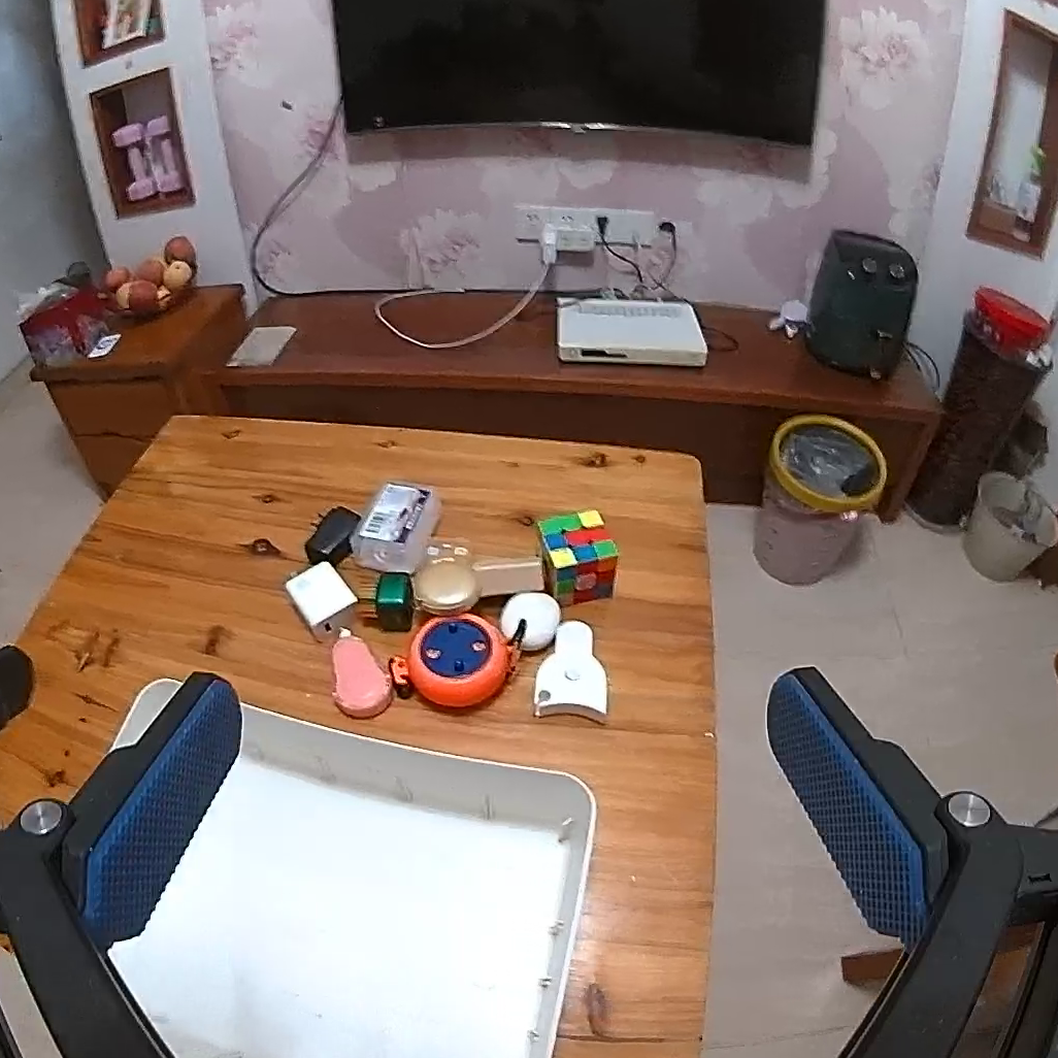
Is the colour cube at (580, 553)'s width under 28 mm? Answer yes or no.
No

